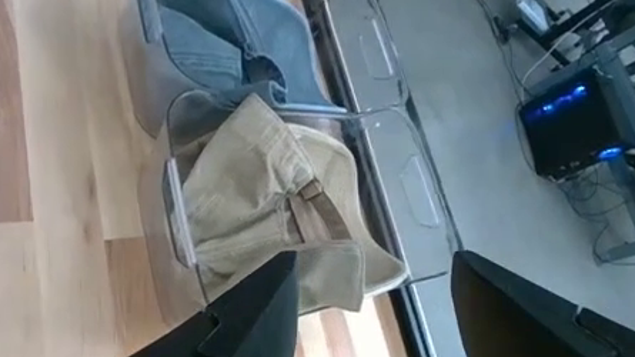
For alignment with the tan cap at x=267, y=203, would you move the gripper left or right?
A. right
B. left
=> B
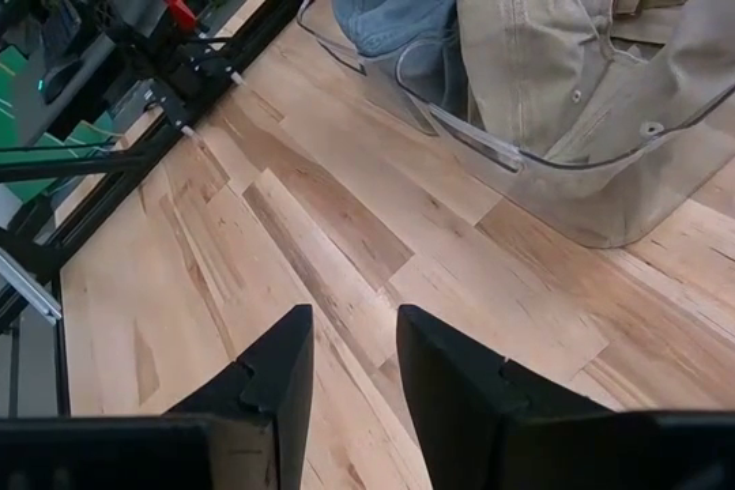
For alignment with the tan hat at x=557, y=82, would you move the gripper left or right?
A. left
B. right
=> B
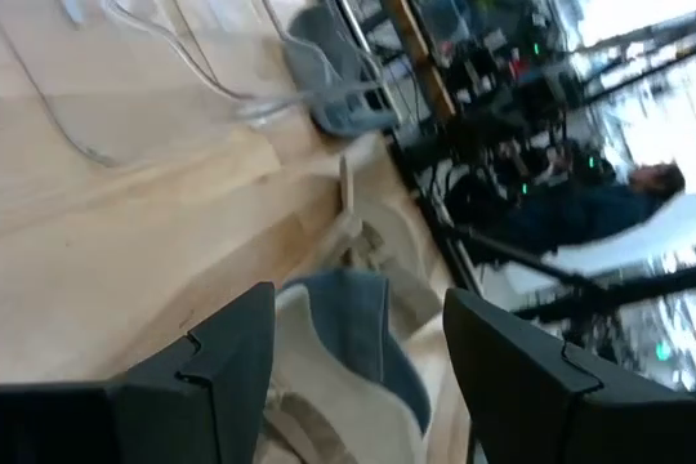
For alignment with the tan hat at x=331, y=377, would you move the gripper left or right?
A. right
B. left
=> B
